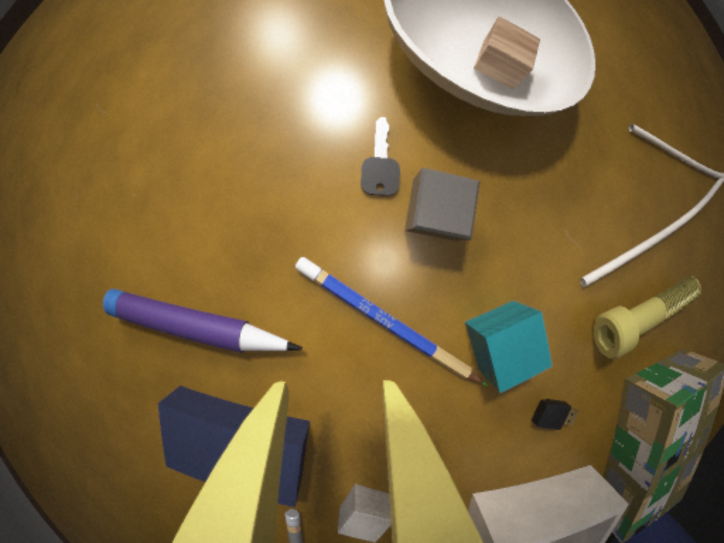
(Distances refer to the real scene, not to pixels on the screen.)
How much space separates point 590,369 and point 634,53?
10.60 inches

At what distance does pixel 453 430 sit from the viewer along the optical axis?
6.68 inches

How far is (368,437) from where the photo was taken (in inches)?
6.69

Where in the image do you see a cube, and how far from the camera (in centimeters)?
(443, 205), 13.2 centimeters

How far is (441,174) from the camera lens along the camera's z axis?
0.428 feet

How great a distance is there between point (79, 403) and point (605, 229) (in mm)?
423

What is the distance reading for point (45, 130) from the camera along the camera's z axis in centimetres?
15.2

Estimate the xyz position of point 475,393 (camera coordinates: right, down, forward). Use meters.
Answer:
(0.068, 0.073, 0.168)

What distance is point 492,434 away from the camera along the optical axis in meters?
0.170

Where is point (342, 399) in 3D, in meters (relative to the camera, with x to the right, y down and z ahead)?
(-0.011, 0.073, 0.168)

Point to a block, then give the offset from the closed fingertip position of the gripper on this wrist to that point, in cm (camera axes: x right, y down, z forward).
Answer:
(509,344), offset (7.8, -0.3, 3.8)

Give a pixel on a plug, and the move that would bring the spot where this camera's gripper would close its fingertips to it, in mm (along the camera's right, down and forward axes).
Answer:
(555, 415), offset (133, 55, 64)

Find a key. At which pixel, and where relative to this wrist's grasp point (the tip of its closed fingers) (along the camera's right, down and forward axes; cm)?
(381,166), offset (1.9, -9.1, 5.9)

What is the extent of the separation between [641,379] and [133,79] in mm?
431

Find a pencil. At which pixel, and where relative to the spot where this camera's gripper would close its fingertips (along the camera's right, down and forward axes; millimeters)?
(385, 320), offset (21, -12, 62)

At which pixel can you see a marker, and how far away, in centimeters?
[193, 324], 14.7 centimeters

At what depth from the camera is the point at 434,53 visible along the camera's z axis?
147 mm

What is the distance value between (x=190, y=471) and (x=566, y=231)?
10.78 inches

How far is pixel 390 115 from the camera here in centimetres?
15.5

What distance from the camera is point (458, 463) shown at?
0.564 feet
